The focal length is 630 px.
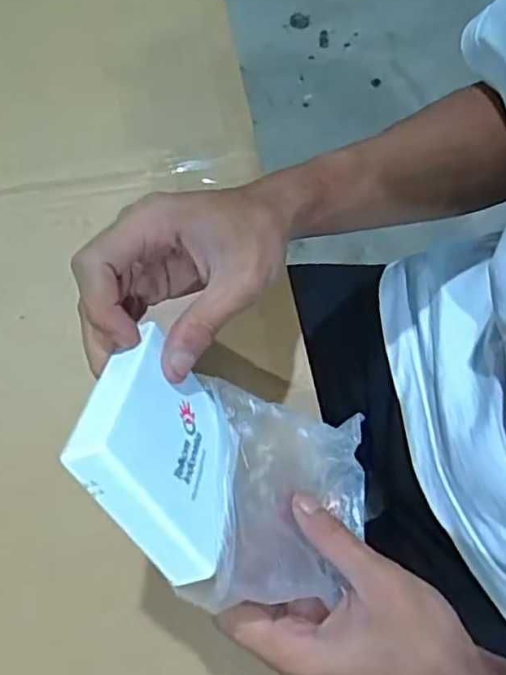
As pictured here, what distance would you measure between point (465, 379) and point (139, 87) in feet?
1.103

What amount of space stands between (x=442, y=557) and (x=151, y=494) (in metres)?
0.326

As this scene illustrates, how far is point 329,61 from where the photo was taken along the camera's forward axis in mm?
1462

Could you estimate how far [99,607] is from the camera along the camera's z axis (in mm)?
421

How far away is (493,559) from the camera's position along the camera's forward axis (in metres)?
0.460

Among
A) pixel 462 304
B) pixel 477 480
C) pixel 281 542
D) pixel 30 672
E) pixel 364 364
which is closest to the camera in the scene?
pixel 281 542

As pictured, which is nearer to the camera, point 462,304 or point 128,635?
point 128,635

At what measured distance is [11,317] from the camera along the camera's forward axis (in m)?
0.440

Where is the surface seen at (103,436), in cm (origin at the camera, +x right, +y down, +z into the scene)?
(-5.8, 3.7, 25.3)

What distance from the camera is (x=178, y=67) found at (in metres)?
0.485

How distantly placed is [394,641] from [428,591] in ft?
0.101

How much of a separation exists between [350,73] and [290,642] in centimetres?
139.2

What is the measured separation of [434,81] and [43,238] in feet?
4.210

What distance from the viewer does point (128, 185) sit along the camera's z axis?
0.476 metres

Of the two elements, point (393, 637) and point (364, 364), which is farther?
point (364, 364)

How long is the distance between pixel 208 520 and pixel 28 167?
0.320 meters

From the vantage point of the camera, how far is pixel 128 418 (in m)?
0.262

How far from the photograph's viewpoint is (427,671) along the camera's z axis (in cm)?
31.3

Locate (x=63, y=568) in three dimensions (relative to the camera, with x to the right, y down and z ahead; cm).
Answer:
(-12.2, 14.5, 42.5)

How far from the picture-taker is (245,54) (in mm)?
1429

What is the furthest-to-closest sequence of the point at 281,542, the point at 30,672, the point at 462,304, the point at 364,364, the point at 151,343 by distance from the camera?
the point at 364,364, the point at 462,304, the point at 30,672, the point at 281,542, the point at 151,343

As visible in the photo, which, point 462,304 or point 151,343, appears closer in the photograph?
point 151,343

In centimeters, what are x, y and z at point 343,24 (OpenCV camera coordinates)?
(22.9, -79.0, 151.0)
